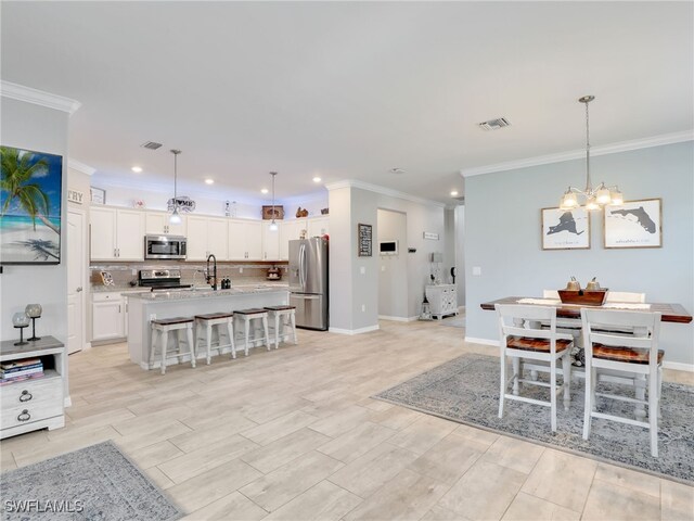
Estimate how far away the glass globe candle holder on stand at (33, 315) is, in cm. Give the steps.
Edge pixels: (33, 303), (33, 341)
True span ≈ 30.2 cm
Span in pixels = 341 − 303 = 38 px
Focal length ≈ 370 px
Depth = focal length × true span ÷ span in pixels = 370 × 30.2 ÷ 38 = 294.1 cm
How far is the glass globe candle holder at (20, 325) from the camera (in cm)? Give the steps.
Edge pixels: (20, 311), (20, 345)
True span ≈ 26.6 cm
Span in pixels = 345 − 311 = 34 px
Depth = focal length × true span ÷ span in pixels = 370 × 26.6 ÷ 34 = 289.5 cm
